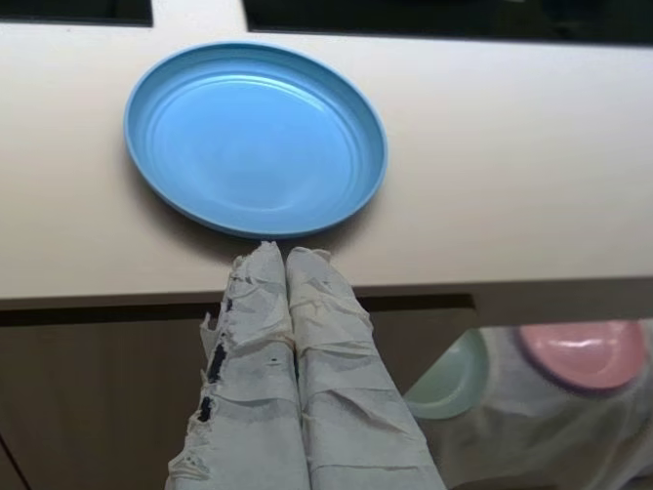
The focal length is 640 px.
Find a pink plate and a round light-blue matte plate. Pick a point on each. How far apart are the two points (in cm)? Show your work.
Pink plate: pixel (588, 355), depth ≈ 93.3 cm
Round light-blue matte plate: pixel (254, 128), depth ≈ 50.3 cm
Difference across the image ≈ 55.0 cm
Depth difference = 93.3 − 50.3 = 43.0 cm
Total distance = √(difference across the image² + depth difference²) = √(55.0² + 43.0²) = 69.8 cm
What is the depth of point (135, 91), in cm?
47.2
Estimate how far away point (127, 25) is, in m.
0.549
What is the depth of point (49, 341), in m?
0.450
